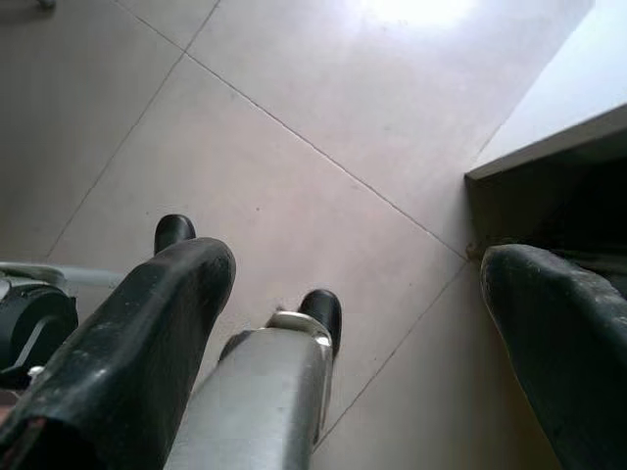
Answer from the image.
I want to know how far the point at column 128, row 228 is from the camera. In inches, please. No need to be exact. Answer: 28
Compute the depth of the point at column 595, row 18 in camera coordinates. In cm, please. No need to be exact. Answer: 63
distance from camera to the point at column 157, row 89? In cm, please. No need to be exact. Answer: 71
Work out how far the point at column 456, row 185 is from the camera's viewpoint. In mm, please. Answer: 679
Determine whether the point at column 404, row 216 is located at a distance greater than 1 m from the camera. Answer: no
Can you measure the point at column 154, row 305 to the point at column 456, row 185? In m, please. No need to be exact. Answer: 0.68
